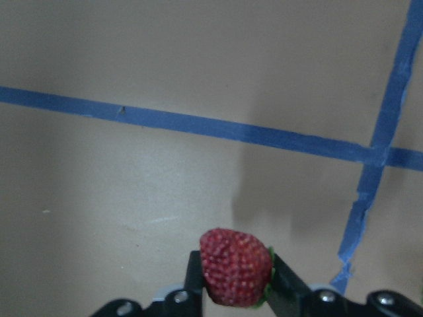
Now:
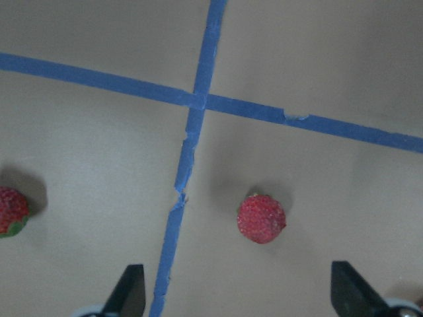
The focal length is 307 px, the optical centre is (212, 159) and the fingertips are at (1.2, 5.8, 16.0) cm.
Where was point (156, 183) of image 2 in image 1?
[315, 251]
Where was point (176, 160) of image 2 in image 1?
[342, 224]
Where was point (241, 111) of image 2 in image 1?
out of view
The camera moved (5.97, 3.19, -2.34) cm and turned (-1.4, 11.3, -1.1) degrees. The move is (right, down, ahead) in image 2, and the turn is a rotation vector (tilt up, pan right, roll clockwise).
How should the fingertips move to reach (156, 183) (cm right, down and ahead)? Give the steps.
Match in image 1: (315, 251)
Lens distortion: small
With the camera's turn undone = (315, 251) rotated by (1.4, -11.3, 1.1) degrees = (249, 240)
Disparity in x = 249 - 156 = 93 px
Pixels from centre = 249 - 212 = 37 px
Depth = (focal length × move right - pixels from centre × move ahead) / disparity = (307 × 5.97 - 37 × (-2.34)) / 93 = (1832.79 - (-86.58)) / 93 = 1919.37 / 93 = 20.6 cm
Right of the camera = (x - centre x) × depth / focal length = (156 - 212) × 20.6 / 307 = -3.8 cm
Down from the camera = (y - centre y) × depth / focal length = (183 - 159) × 20.6 / 307 = 1.6 cm
From the fingertips = (right, down, depth) - fingertips = (-3.8, 1.6, 20.6) - (1.2, 5.8, 16.0) = (-5.0, -4.2, 4.6) cm
Is that point where the fingertips would close? no
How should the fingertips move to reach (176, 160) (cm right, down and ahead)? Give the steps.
Match in image 1: (342, 224)
Lens distortion: small
With the camera's turn undone = (342, 224) rotated by (1.4, -11.3, 1.1) degrees = (274, 214)
Disparity in x = 274 - 176 = 98 px
Pixels from centre = 274 - 212 = 62 px
Depth = (focal length × move right - pixels from centre × move ahead) / disparity = (307 × 5.97 - 62 × (-2.34)) / 98 = (1832.79 - (-145.08)) / 98 = 1977.87 / 98 = 20.2 cm
Right of the camera = (x - centre x) × depth / focal length = (176 - 212) × 20.2 / 307 = -2.4 cm
Down from the camera = (y - centre y) × depth / focal length = (160 - 159) × 20.2 / 307 = 0.1 cm
From the fingertips = (right, down, depth) - fingertips = (-2.4, 0.1, 20.2) - (1.2, 5.8, 16.0) = (-3.6, -5.7, 4.2) cm
Is that point where the fingertips would close? no
